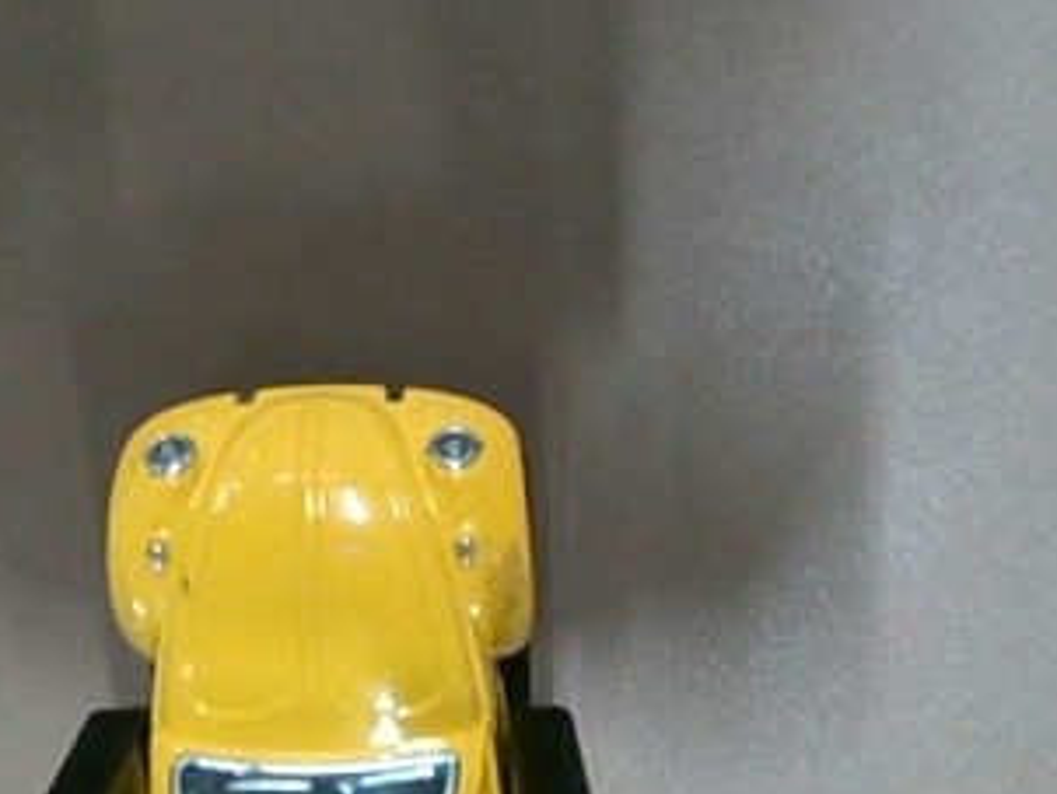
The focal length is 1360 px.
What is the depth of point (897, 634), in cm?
16.0
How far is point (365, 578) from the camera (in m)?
0.141
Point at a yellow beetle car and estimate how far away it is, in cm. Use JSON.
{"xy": [316, 536], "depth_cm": 14.2}
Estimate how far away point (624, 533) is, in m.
0.161
